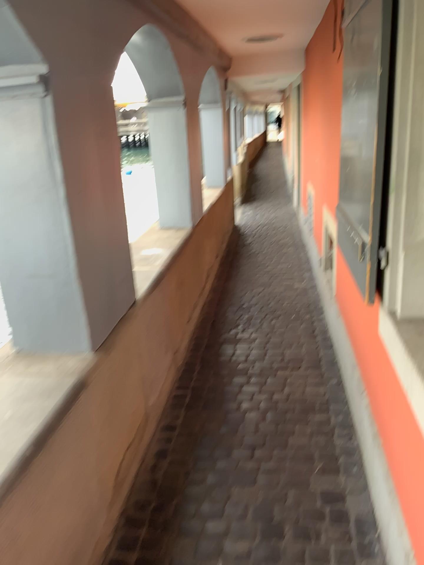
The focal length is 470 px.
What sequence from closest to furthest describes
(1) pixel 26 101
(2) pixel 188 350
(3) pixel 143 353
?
(1) pixel 26 101 → (3) pixel 143 353 → (2) pixel 188 350

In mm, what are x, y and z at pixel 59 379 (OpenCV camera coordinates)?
(-494, 338, 1540)

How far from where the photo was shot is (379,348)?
1.77m

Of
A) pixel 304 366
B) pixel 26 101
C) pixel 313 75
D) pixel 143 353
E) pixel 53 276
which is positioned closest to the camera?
pixel 26 101

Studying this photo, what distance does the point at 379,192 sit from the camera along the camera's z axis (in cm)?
164

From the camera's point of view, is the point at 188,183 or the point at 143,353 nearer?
the point at 143,353

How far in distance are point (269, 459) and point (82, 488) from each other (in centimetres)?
95

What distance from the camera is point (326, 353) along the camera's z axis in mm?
3049

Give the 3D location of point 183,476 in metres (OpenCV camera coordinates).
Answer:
(-0.12, 0.88, 2.06)

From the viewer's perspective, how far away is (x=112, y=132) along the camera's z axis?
1.96m

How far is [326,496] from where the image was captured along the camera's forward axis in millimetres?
1897

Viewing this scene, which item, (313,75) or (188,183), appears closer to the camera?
(188,183)

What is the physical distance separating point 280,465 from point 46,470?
1161 mm

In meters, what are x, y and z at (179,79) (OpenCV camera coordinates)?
(-0.23, -1.39, 3.32)

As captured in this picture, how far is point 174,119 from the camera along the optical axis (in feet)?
11.5

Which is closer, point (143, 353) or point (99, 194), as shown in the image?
point (99, 194)

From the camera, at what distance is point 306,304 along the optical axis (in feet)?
12.6

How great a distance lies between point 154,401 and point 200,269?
1.64 meters

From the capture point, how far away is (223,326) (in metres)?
3.55

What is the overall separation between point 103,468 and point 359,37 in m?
1.83

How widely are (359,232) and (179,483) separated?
1.33 metres

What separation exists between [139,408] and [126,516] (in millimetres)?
430

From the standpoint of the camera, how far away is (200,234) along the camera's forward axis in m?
4.17
